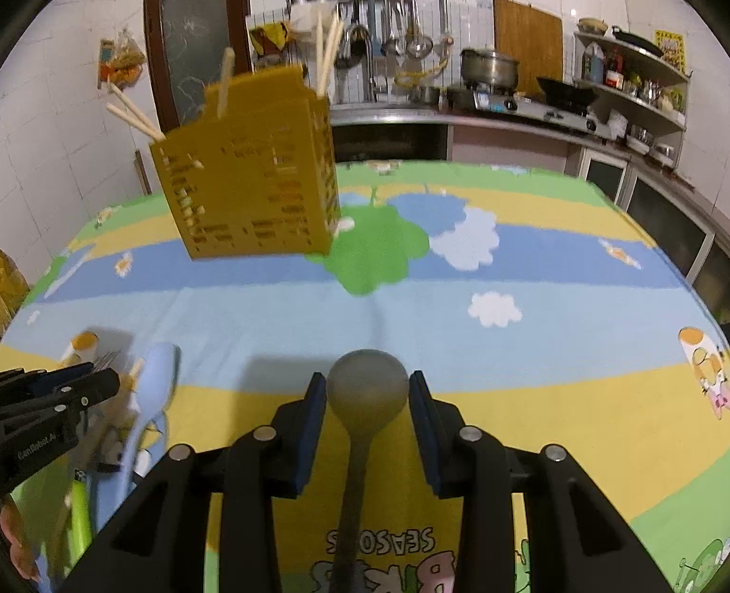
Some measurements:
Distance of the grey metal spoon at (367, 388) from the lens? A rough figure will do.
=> ~116 mm.
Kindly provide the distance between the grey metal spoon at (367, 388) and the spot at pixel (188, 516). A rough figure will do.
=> ~85 mm.
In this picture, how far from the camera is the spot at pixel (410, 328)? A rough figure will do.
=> ~182 mm.
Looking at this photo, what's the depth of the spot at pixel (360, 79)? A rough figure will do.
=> ~1119 mm.
